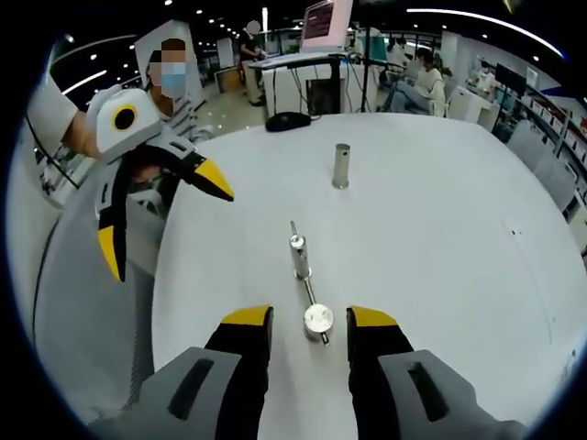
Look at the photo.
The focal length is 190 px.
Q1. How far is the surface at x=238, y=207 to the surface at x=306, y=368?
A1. Approximately 22.3 cm.

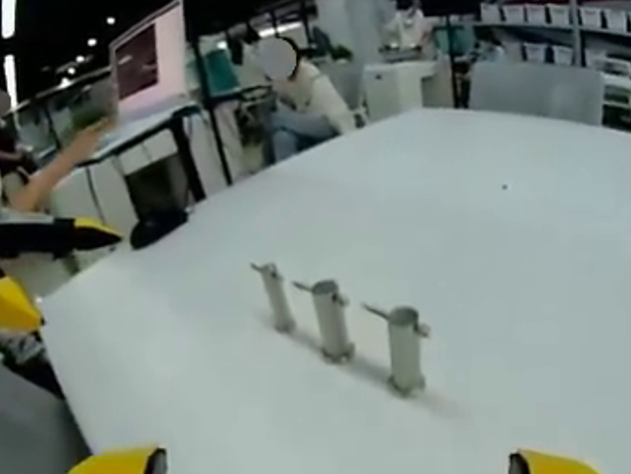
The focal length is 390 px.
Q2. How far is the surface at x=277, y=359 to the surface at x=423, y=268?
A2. Approximately 17.5 cm.

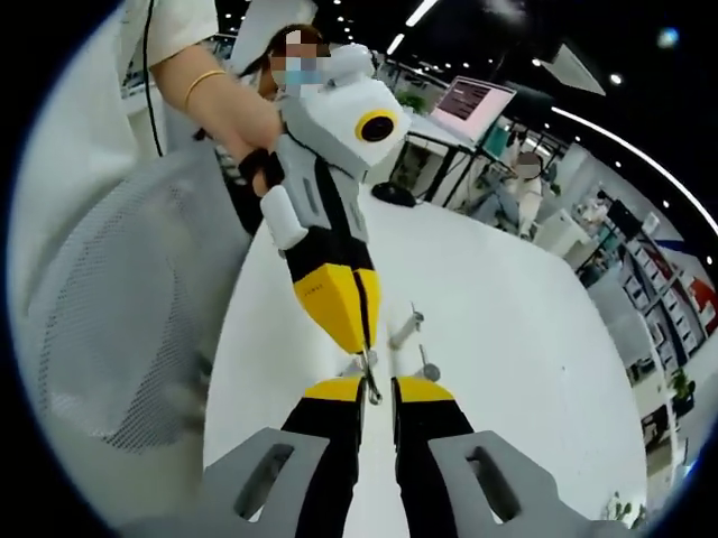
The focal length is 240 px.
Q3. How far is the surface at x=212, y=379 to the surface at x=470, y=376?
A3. Approximately 30.6 cm.

